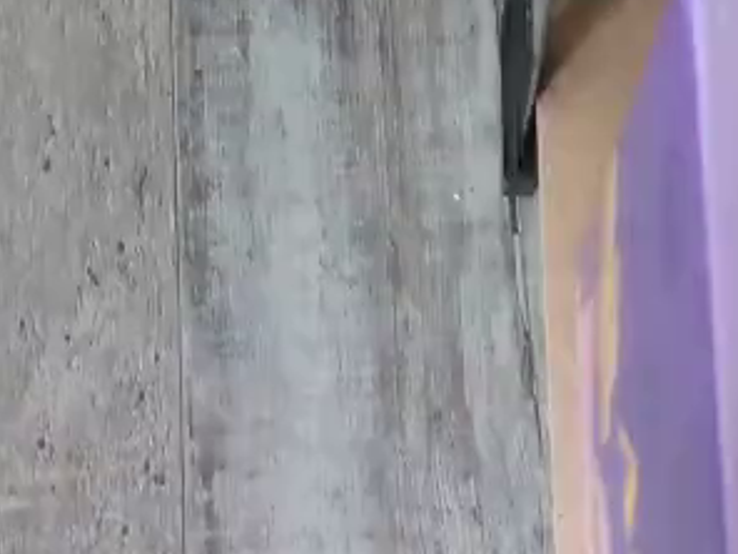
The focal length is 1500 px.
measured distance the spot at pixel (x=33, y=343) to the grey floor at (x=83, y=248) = 2.7 cm
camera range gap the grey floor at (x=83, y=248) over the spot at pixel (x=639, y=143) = 24.2 cm
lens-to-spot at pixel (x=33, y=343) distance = 39.1 cm
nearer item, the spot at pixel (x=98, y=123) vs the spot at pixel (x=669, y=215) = the spot at pixel (x=669, y=215)
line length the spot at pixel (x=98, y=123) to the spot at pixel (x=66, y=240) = 3.2 cm
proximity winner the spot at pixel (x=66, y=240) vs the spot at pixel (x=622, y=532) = the spot at pixel (x=622, y=532)
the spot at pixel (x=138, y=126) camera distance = 39.8 cm
